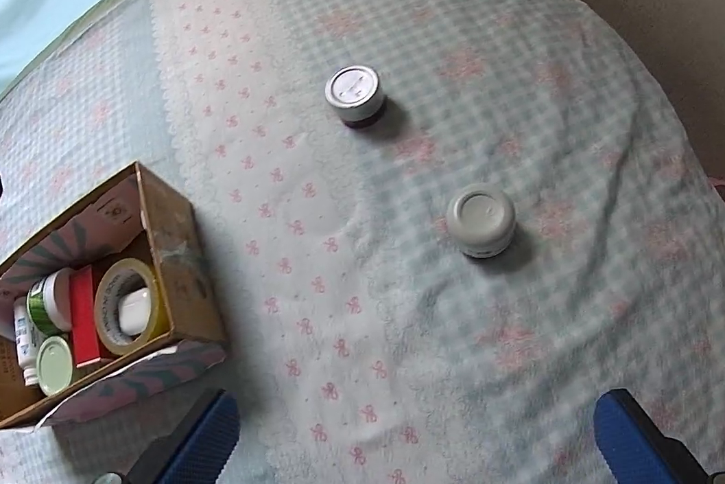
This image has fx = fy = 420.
- Horizontally in the photo, is the path from the small white jar at pixel (481, 222) to the white earbud case at pixel (133, 306) to the right or to the left?
= left
- In this photo, with respect to the red box at pixel (85, 316), does the small white jar at pixel (481, 222) appear left or right?
= right
- Moving the red box at pixel (85, 316) toward the small white jar at pixel (481, 222): up or down, as seen in the picture?
= up
- Is the silver-lidded jar at pixel (354, 97) on the right-hand or left-hand side of the white earbud case at pixel (133, 306) in this picture?
= right
- Starting at the white earbud case at pixel (133, 306) in the picture, would you move down or up to reach the small white jar at pixel (481, 222)?
= up
